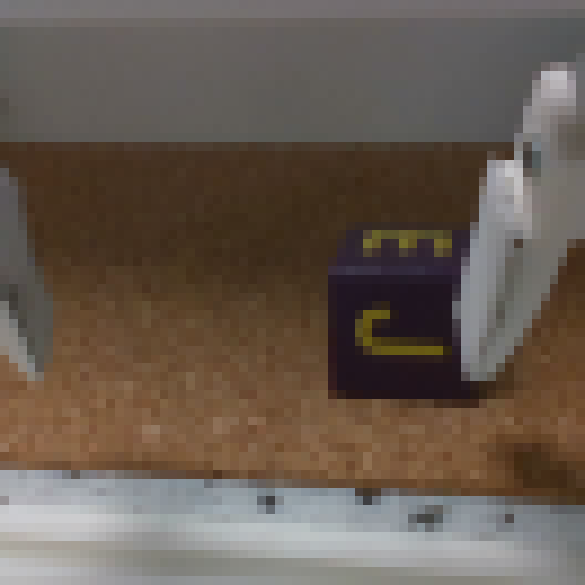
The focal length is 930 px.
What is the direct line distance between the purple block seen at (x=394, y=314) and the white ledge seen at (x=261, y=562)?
approximately 65 millimeters

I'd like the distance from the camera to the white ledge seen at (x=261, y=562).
approximately 192 millimeters

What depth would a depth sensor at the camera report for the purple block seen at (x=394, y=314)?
approximately 218 millimeters

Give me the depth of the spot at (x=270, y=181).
approximately 420 millimeters

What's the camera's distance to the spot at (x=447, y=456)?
approximately 205 millimeters

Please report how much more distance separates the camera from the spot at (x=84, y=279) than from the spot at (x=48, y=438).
approximately 93 millimeters

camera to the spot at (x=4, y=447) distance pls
approximately 216 millimeters

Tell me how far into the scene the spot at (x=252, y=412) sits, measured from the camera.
approximately 225 millimeters

